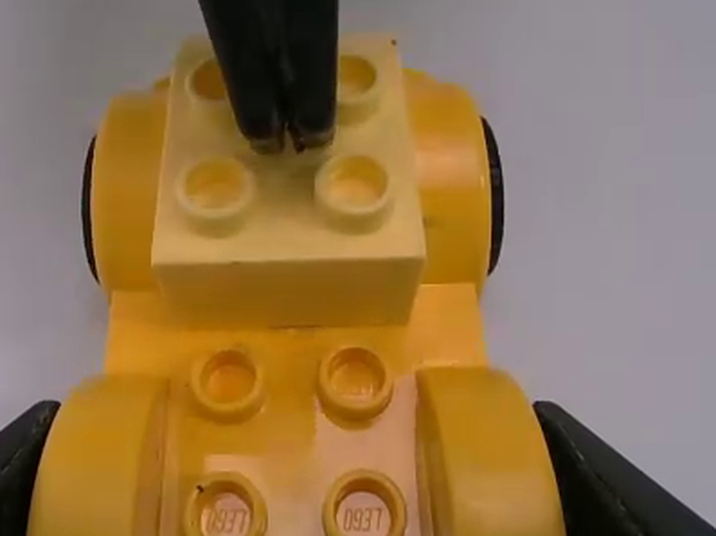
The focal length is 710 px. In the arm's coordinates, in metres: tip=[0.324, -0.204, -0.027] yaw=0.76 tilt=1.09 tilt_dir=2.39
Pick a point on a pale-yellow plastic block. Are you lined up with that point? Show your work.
Pale-yellow plastic block: at (286, 288)
Spot straight below the gripper: (287, 445)
Error right in the image: about 0.001 m
Error up in the image: about 0.014 m
Image right, in the arm's axes = (cos(yaw), sin(yaw)) = (cos(0.76), sin(0.76)) = (0.725, 0.689)
Image up, in the arm's axes = (-sin(yaw), cos(yaw)) = (-0.689, 0.725)
Move = error right * image right + error up * image up = 0.001 * (0.725, 0.689) + 0.014 * (-0.689, 0.725) = (-0.009, 0.011) m
Target = tip + move = (0.324, -0.204) + (-0.009, 0.011) = (0.315, -0.193) m
Length of the move = sqrt((-0.009)^2 + 0.011^2) = 0.014 m
Lined up (within 0.02 m)? 0.014 < 0.02, so yes
